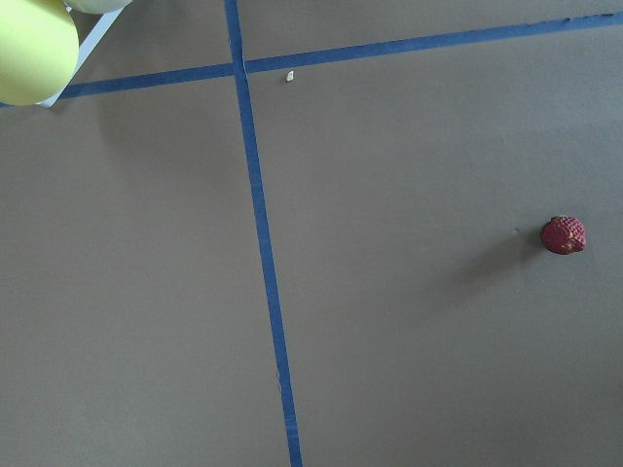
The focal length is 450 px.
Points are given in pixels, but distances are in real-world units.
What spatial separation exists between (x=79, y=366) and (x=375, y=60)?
1.142ft

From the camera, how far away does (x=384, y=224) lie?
0.37 metres

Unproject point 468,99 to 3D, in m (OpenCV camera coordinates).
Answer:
(0.125, -0.109, 0.362)

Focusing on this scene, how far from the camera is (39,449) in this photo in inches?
15.04

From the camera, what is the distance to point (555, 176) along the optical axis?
0.37 m

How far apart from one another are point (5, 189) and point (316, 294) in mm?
266

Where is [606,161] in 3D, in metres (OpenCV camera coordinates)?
(0.240, -0.061, 0.367)

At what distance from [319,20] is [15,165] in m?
0.27

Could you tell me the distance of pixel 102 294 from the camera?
37.2 centimetres

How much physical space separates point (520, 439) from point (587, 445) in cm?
5.9

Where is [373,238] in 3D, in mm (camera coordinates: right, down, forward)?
(50, 2, 371)

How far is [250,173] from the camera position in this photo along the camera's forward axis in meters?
0.36

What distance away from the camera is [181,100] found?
0.36 meters

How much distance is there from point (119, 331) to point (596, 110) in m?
0.43

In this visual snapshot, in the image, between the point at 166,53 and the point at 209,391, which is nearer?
the point at 166,53

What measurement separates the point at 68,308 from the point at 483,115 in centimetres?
37.3

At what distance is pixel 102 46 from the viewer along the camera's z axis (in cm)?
35.5

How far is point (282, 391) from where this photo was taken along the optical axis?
380 mm

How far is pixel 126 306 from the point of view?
373 mm
